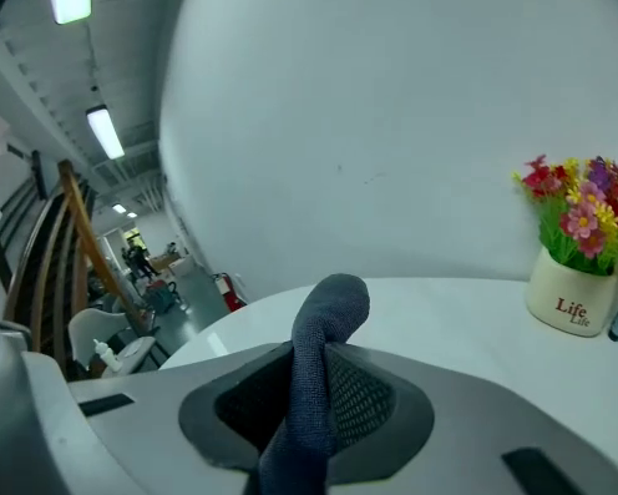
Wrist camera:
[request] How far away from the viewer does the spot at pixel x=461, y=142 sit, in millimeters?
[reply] 201
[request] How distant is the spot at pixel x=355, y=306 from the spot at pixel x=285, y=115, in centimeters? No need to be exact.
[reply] 46
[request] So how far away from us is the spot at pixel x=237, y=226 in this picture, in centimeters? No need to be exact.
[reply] 95
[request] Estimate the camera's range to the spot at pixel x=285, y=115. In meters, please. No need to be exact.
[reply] 0.40
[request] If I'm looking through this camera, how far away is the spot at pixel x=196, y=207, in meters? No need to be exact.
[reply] 1.54
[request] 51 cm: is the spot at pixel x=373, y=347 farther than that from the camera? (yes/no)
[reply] No
